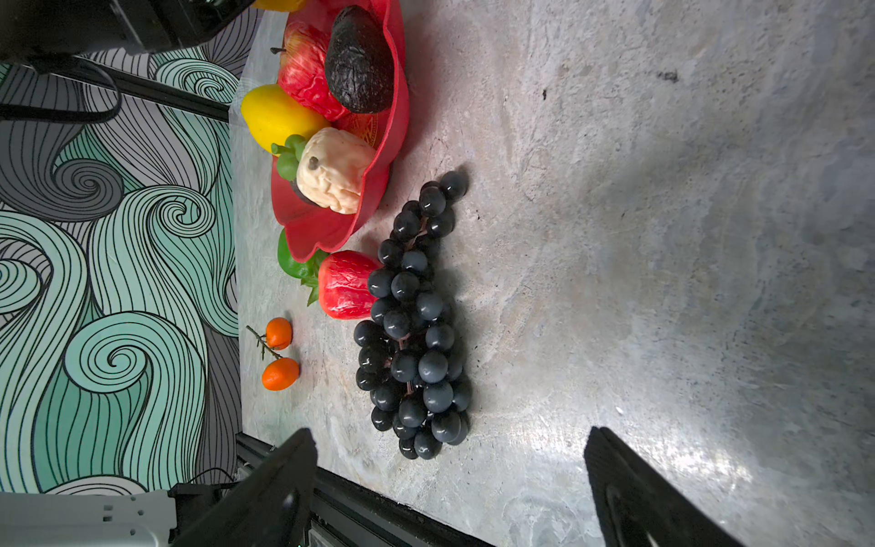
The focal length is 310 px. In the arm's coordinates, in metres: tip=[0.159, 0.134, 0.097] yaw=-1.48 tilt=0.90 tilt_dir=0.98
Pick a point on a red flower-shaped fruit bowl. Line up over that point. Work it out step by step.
Red flower-shaped fruit bowl: at (323, 223)
Going straight down, the gripper lands at: (571, 379)
Offset right in the picture: about -0.240 m
Offset up in the picture: about 0.107 m
Picture right, in the arm's axes = (cos(yaw), sin(yaw)) = (cos(-1.48), sin(-1.48)) = (0.091, -0.996)
Picture up, in the arm's axes = (-sin(yaw), cos(yaw)) = (0.996, 0.091)
Move = offset right * picture right + offset up * picture up = -0.240 * (0.091, -0.996) + 0.107 * (0.996, 0.091) = (0.085, 0.249) m
Target = tip + move = (0.159, 0.134) + (0.085, 0.249) = (0.244, 0.383) m
Length of the move = sqrt(0.085^2 + 0.249^2) = 0.263 m
Lined up already (within 0.02 m)? 0.263 >= 0.02, so no
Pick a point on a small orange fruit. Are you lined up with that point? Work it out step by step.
Small orange fruit: at (280, 374)
Going straight down, the gripper lands at: (571, 379)
Offset right in the picture: about -0.371 m
Offset up in the picture: about -0.061 m
Picture right, in the arm's axes = (cos(yaw), sin(yaw)) = (cos(-1.48), sin(-1.48)) = (0.091, -0.996)
Picture up, in the arm's axes = (-sin(yaw), cos(yaw)) = (0.996, 0.091)
Move = offset right * picture right + offset up * picture up = -0.371 * (0.091, -0.996) + (-0.061) * (0.996, 0.091) = (-0.095, 0.364) m
Target = tip + move = (0.159, 0.134) + (-0.095, 0.364) = (0.064, 0.498) m
Length of the move = sqrt((-0.095)^2 + 0.364^2) = 0.376 m
Lined up (within 0.02 m)? 0.376 >= 0.02, so no
